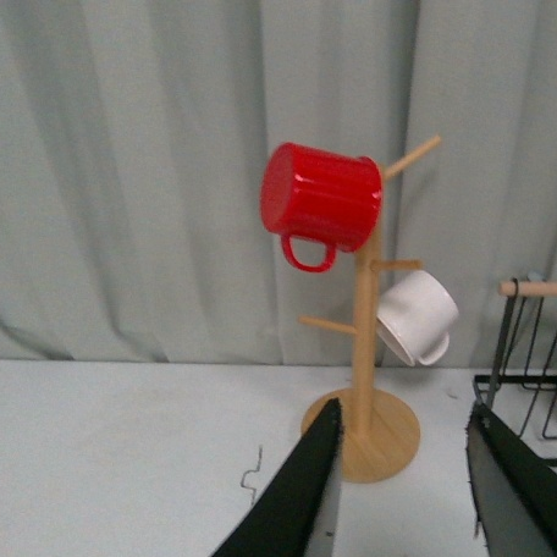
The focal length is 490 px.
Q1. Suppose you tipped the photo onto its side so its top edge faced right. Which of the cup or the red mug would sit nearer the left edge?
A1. the cup

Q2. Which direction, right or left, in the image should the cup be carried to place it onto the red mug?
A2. left

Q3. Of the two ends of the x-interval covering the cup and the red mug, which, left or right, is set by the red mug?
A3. left

